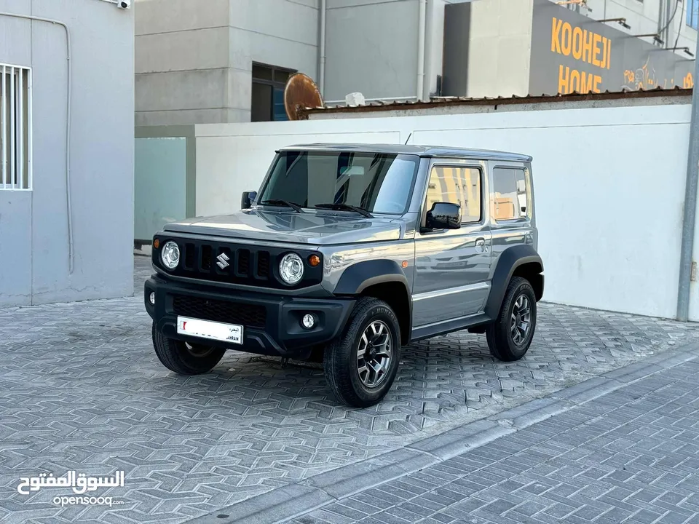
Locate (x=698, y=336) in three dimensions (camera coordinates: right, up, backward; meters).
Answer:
(4.12, -0.88, -9.92)

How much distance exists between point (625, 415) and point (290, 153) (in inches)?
138

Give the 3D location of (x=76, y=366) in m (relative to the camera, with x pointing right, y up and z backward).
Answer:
(-2.37, -0.90, -7.28)

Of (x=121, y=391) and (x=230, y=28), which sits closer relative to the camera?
(x=121, y=391)

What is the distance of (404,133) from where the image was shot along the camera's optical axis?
13227mm

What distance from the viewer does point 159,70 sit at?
60.8 ft

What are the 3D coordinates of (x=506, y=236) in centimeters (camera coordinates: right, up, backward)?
(147, 24, -786)

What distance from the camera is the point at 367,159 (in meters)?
7.00

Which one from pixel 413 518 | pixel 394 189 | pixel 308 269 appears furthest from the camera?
pixel 394 189

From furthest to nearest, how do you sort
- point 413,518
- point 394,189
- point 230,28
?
point 230,28 → point 394,189 → point 413,518

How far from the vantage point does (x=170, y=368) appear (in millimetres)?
6859

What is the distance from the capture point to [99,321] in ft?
31.0

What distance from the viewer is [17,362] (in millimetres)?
7332

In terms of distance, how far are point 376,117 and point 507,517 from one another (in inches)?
414

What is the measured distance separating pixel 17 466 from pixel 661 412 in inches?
184

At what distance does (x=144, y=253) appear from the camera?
16.4 metres

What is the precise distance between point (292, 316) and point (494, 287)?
259cm

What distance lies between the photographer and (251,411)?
6.07 m

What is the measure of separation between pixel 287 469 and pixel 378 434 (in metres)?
0.96

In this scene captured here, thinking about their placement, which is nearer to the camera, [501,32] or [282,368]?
[282,368]

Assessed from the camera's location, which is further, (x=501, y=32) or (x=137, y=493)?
(x=501, y=32)

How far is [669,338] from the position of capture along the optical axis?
9.75m

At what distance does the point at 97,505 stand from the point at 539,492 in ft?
7.86
